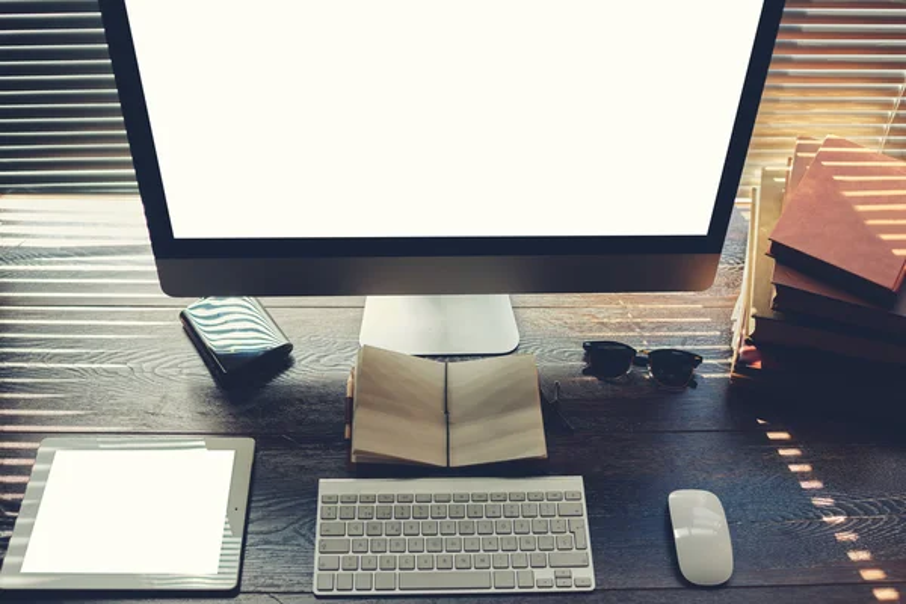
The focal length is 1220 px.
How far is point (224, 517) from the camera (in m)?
1.287
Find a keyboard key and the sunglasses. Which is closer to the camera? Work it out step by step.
Keyboard key: at (444, 580), depth ≈ 123.6 cm
Sunglasses: at (630, 357), depth ≈ 146.2 cm
Comparison: 123.6 < 146.2
Closer: keyboard key
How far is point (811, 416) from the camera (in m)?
1.417
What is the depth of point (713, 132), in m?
1.292
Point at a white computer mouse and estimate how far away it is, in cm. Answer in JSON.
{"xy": [701, 536], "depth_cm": 127.2}
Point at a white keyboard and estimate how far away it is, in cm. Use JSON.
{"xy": [453, 536], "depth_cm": 126.8}
